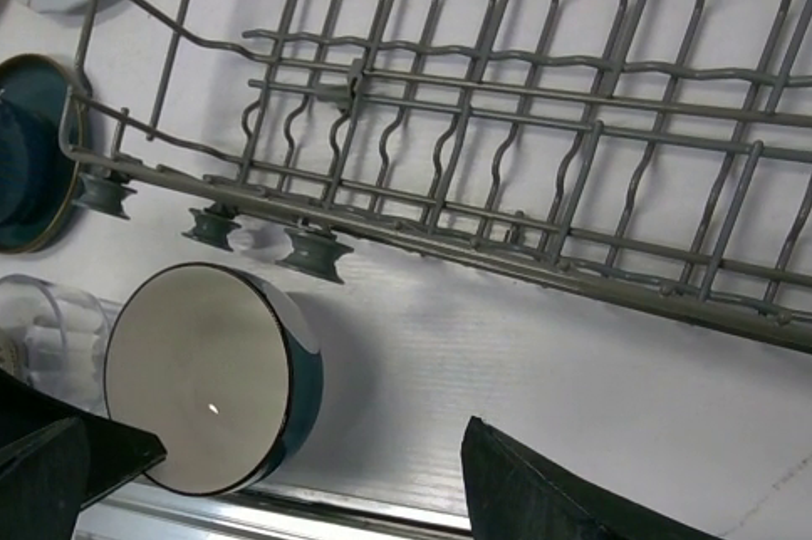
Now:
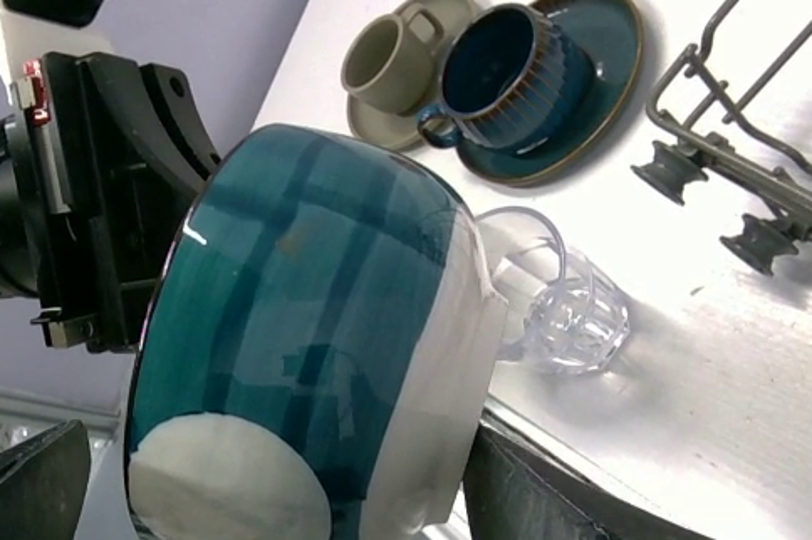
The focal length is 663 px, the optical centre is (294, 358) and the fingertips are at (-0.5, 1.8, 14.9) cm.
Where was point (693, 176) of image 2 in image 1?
[124, 193]
